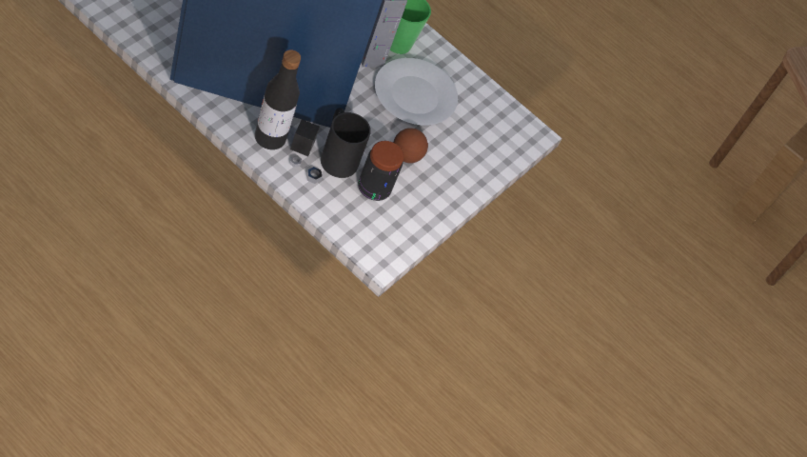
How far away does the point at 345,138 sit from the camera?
2491mm

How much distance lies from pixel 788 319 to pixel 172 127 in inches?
64.67

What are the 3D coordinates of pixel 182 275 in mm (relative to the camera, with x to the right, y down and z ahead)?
(-509, 108, 3064)

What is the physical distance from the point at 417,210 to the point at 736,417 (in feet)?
3.891

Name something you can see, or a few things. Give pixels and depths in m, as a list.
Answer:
- block (305, 137): 2.446 m
- plate (416, 91): 2.636 m

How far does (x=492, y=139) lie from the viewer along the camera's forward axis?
8.602ft

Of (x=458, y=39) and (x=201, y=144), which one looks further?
(x=458, y=39)

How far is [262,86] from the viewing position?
8.114ft

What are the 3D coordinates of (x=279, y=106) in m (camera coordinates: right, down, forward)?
(-0.221, -0.218, 2.369)

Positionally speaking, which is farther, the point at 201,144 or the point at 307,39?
the point at 201,144

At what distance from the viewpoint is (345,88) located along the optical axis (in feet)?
8.006

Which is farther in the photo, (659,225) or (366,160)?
(659,225)

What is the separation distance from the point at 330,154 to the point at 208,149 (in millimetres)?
914

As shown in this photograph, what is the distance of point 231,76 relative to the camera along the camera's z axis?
2.465 m

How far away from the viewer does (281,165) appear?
2460 millimetres

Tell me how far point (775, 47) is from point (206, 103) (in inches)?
84.22

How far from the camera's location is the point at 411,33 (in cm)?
262.7

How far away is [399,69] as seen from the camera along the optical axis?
2.648 metres
